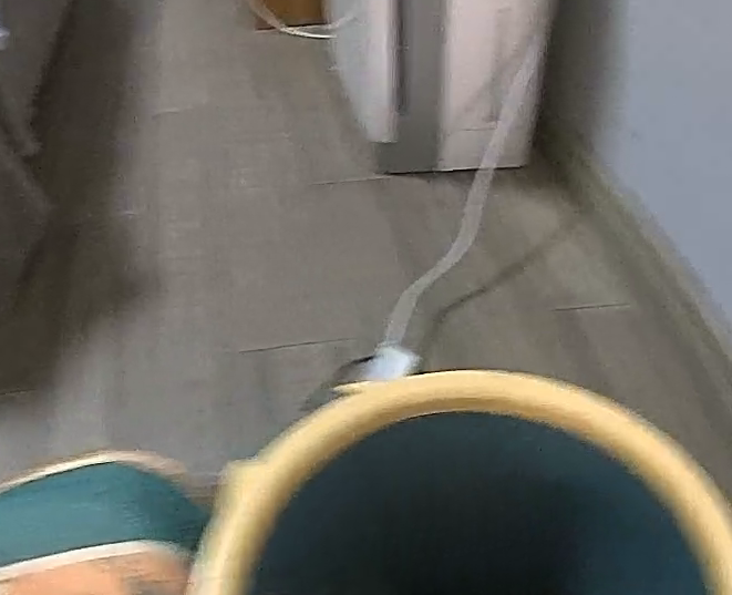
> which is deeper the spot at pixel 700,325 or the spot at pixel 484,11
the spot at pixel 484,11
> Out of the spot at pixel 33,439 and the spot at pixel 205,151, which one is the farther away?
the spot at pixel 205,151
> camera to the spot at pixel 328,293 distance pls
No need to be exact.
79 centimetres
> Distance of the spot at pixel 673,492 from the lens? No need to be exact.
31 centimetres
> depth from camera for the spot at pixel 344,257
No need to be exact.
84 centimetres
